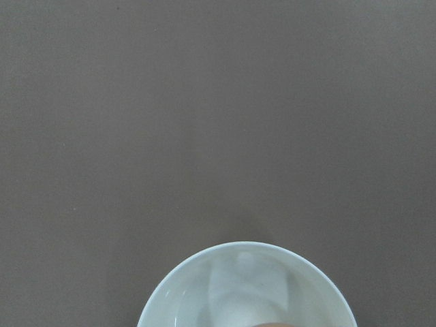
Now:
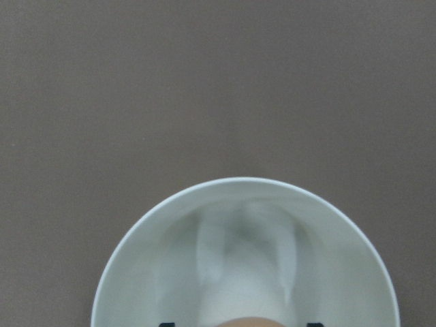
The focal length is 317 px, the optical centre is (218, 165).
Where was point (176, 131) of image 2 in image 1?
[196, 194]
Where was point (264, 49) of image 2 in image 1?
[268, 131]
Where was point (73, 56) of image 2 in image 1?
[117, 132]
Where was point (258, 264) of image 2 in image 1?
[259, 306]
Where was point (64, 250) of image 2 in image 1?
[103, 289]
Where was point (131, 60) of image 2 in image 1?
[163, 137]
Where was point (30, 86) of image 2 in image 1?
[82, 155]
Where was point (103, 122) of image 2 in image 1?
[139, 186]
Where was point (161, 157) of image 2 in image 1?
[184, 215]
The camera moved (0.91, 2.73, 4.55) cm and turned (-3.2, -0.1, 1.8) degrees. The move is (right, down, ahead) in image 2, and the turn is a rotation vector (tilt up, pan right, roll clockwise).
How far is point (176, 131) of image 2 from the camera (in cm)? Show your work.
Same point in image 1: (196, 194)
Lens distortion: small
With the camera's turn undone = (196, 194) rotated by (3.2, 0.1, -1.8) degrees = (197, 177)
Disparity in y = 177 − 131 = 46 px
Pixels from centre = 177 − 165 = 12 px
Depth = (focal length × move down − pixels from centre × move ahead) / disparity = (317 × 2.73 − 12 × 4.55) / 46 = (865.41 − 54.6) / 46 = 810.81 / 46 = 17.6 cm
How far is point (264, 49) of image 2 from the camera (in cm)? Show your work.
Same point in image 1: (268, 131)
Lens distortion: small
With the camera's turn undone = (268, 131) rotated by (3.2, 0.1, -1.8) degrees = (268, 111)
Disparity in y = 111 − 49 = 62 px
Pixels from centre = 111 − 165 = -54 px
Depth = (focal length × move down − pixels from centre × move ahead) / disparity = (317 × 2.73 − (-54) × 4.55) / 62 = (865.41 − (-245.7)) / 62 = 1111.11 / 62 = 17.9 cm
